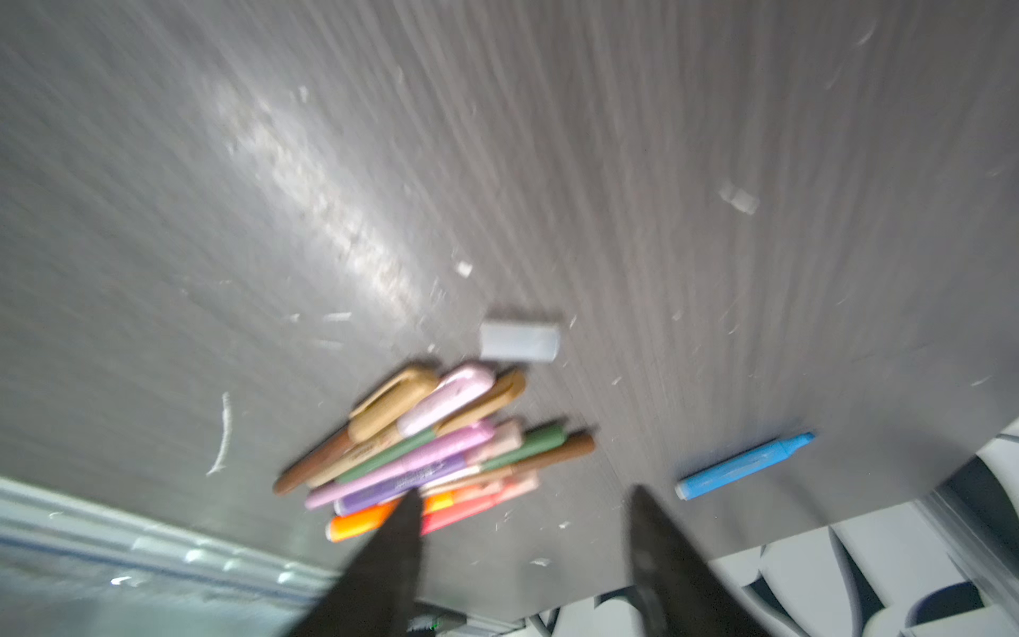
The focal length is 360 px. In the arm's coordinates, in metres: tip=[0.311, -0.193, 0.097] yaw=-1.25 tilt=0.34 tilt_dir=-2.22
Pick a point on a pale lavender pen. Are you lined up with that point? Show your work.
Pale lavender pen: at (475, 434)
Going straight down, the gripper lands at: (481, 294)
Gap right in the image ≈ -0.011 m
Gap up in the image ≈ -0.087 m
Image right, in the arm's axes = (cos(yaw), sin(yaw)) = (cos(-1.25), sin(-1.25)) = (0.315, -0.949)
Image up, in the arm's axes = (-sin(yaw), cos(yaw)) = (0.949, 0.315)
Move = gap right × image right + gap up × image up = -0.011 × (0.315, -0.949) + (-0.087) × (0.949, 0.315) = (-0.086, -0.017) m
Target = tip + move = (0.311, -0.193) + (-0.086, -0.017) = (0.225, -0.210) m
Length of the move = √((-0.086)² + (-0.017)²) = 0.088 m
Lined up (within 0.02 m)? 0.088 ≥ 0.02, so no
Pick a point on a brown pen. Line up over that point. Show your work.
Brown pen: at (578, 445)
Going straight down, the gripper lands at: (481, 294)
Gap right in the image ≈ 0.055 m
Gap up in the image ≈ -0.126 m
Image right, in the arm's axes = (cos(yaw), sin(yaw)) = (cos(-1.25), sin(-1.25)) = (0.315, -0.949)
Image up, in the arm's axes = (-sin(yaw), cos(yaw)) = (0.949, 0.315)
Move = gap right × image right + gap up × image up = 0.055 × (0.315, -0.949) + (-0.126) × (0.949, 0.315) = (-0.102, -0.092) m
Target = tip + move = (0.311, -0.193) + (-0.102, -0.092) = (0.209, -0.285) m
Length of the move = √((-0.102)² + (-0.092)²) = 0.137 m
Lined up before the move (within 0.02 m)? 0.137 ≥ 0.02, so no
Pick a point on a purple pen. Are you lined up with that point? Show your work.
Purple pen: at (355, 500)
Going straight down, the gripper lands at: (481, 294)
Gap right in the image ≈ -0.093 m
Gap up in the image ≈ -0.139 m
Image right, in the arm's axes = (cos(yaw), sin(yaw)) = (cos(-1.25), sin(-1.25)) = (0.315, -0.949)
Image up, in the arm's axes = (-sin(yaw), cos(yaw)) = (0.949, 0.315)
Move = gap right × image right + gap up × image up = -0.093 × (0.315, -0.949) + (-0.139) × (0.949, 0.315) = (-0.161, 0.044) m
Target = tip + move = (0.311, -0.193) + (-0.161, 0.044) = (0.150, -0.149) m
Length of the move = √((-0.161)² + 0.044²) = 0.167 m
Lined up (within 0.02 m)? 0.167 ≥ 0.02, so no
